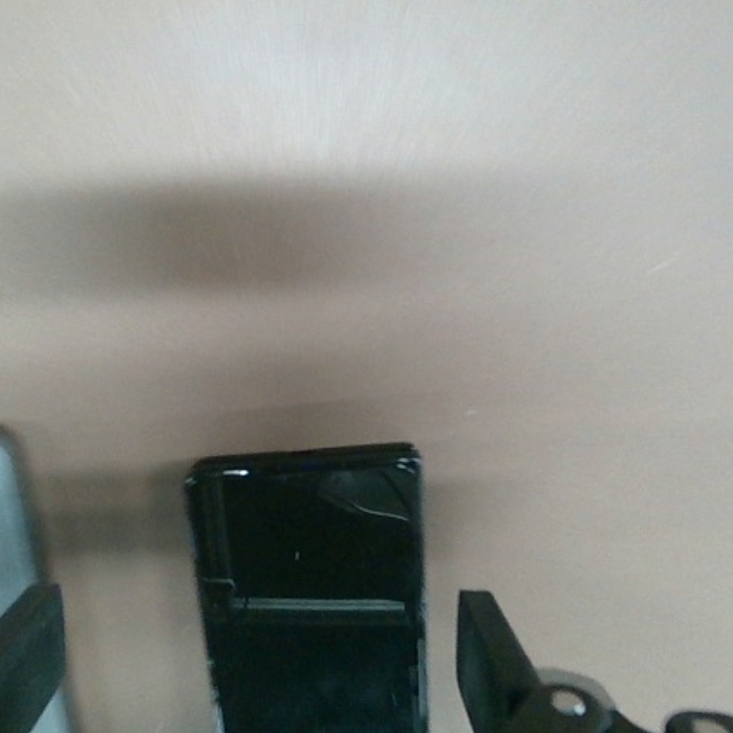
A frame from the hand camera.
Could you estimate how far the slim black phone at column 305, row 536 is from the fingertips of the gripper?
1.6 in
